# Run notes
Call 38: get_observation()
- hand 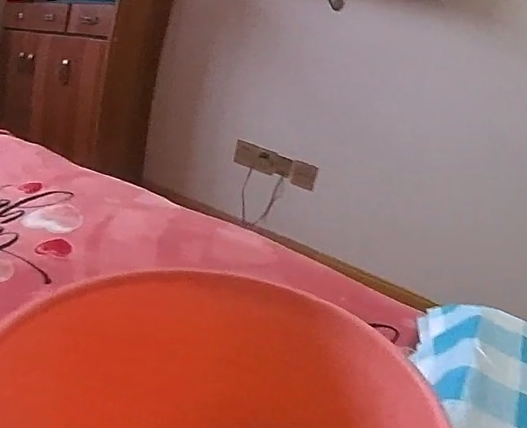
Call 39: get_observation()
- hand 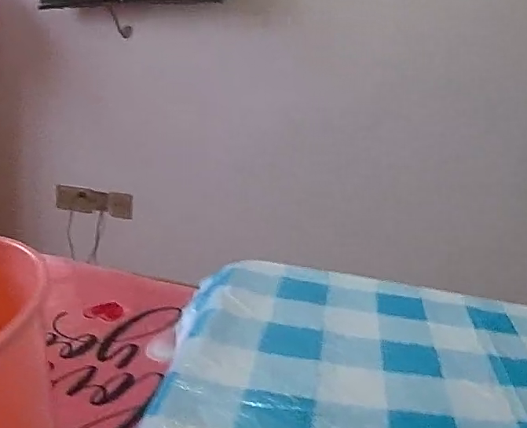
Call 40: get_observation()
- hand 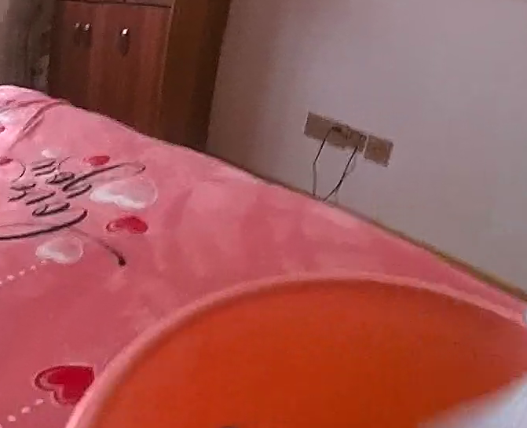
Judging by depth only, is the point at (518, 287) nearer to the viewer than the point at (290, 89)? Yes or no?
yes

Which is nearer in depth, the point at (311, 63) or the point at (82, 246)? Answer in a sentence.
Of the two, the point at (311, 63) and the point at (82, 246), the one nearest the camera is the point at (82, 246).

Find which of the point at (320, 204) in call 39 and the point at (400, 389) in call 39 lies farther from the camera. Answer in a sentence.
Comparing the point at (320, 204) in call 39 with the point at (400, 389) in call 39, the object at greater depth is the point at (320, 204) in call 39.

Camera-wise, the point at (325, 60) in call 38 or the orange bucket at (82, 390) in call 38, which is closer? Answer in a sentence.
When the point at (325, 60) in call 38 and the orange bucket at (82, 390) in call 38 are compared by distance to the camera, the closer is the orange bucket at (82, 390) in call 38.

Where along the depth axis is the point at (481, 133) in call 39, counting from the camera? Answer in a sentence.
The distance between the camera and the point at (481, 133) in call 39 comes out to 1.42 metres.

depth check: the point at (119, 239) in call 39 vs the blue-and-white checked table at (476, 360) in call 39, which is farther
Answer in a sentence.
Of the point at (119, 239) in call 39 and the blue-and-white checked table at (476, 360) in call 39, the more remote from the camera is the point at (119, 239) in call 39.

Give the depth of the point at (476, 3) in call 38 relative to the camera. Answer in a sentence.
Judging by eye, the point at (476, 3) in call 38 is 1.30 metres from the camera.

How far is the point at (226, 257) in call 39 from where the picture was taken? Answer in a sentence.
From where the picture was taken, the point at (226, 257) in call 39 is about 1.72 metres away.

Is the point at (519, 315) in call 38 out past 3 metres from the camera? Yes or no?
no

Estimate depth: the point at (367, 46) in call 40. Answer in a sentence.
Looking through the camera, the point at (367, 46) in call 40 is about 1.58 metres away.

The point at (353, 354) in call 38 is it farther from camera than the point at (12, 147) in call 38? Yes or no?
no

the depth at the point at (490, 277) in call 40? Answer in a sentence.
The distance from the camera to the point at (490, 277) in call 40 is 1.53 metres.

